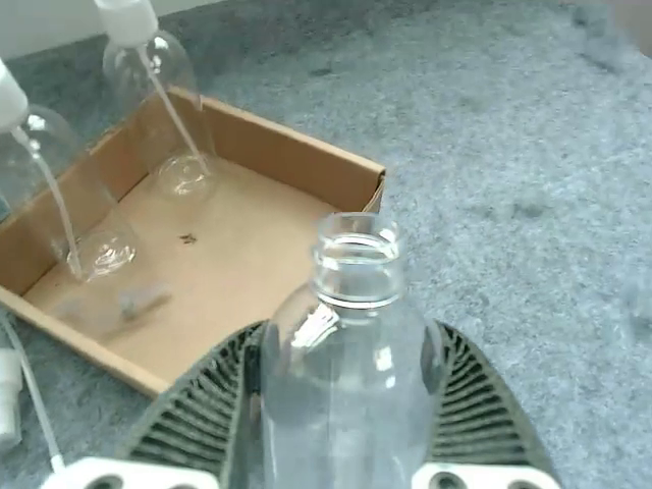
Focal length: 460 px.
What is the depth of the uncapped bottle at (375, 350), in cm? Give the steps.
Actual size ≈ 4.4 cm
Endpoints: (261, 350), (442, 350)
Apparent size = 442 − 261 = 181 px
Depth = focal length × actual size ÷ apparent size = 460 × 4.4 ÷ 181 = 11.2 cm
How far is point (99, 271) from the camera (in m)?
0.264
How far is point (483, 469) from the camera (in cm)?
7.5
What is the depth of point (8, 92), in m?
0.170
